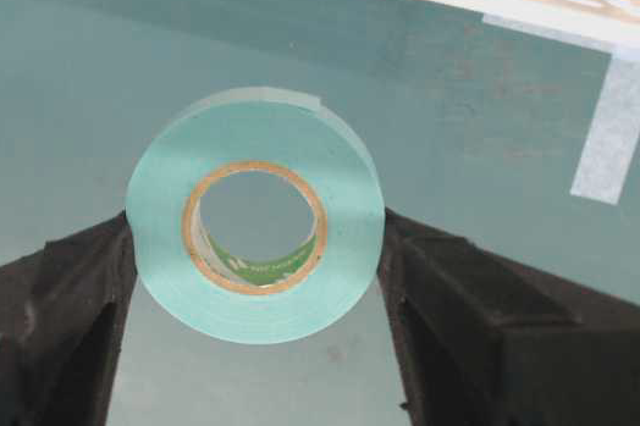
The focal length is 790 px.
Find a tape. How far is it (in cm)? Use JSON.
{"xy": [277, 132], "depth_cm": 14.9}
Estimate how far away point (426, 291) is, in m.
0.124
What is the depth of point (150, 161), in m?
0.154
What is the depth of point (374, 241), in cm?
15.4
